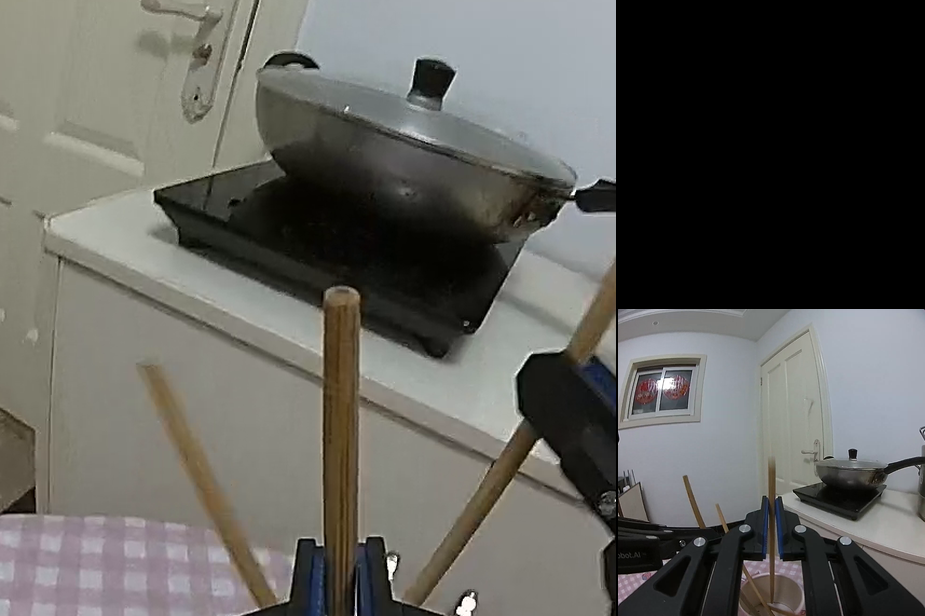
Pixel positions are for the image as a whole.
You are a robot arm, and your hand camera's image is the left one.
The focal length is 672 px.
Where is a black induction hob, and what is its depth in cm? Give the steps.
Pixel: (334, 244)
Edges: (152, 194), (491, 305)
Apparent size = √((491 − 152)² + (305 − 194)²) = 357 px
Real size ≈ 27.8 cm
Depth = focal length × real size ÷ apparent size = 672 × 27.8 ÷ 357 = 52.3 cm
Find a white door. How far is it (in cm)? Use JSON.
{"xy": [97, 49], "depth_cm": 94.2}
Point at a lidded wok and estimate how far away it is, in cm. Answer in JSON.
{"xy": [398, 157], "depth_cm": 48.6}
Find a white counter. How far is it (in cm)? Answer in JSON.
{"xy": [117, 232], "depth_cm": 52.3}
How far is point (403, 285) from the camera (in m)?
0.494
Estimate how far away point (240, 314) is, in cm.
46.7
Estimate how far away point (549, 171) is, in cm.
52.9
